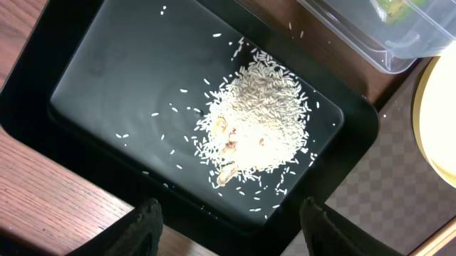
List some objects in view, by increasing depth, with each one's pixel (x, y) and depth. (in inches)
- clear plastic container: [390, 34]; 7.8 in
- black tray: [89, 94]; 8.5 in
- white rice pile: [263, 109]; 8.5 in
- brown checkered placemat: [392, 193]; 9.8 in

